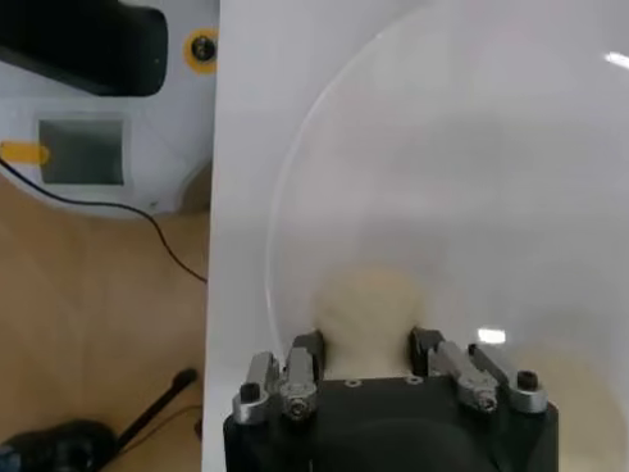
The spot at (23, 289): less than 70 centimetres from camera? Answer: no
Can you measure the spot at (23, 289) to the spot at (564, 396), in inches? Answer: Estimated: 51.2 inches.
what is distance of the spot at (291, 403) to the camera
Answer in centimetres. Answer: Maybe 14.1 centimetres.
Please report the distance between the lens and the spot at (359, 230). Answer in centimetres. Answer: Looks like 24.7 centimetres.
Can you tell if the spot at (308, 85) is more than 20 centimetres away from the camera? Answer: yes
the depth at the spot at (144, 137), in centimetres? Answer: Somewhere near 83.8 centimetres.
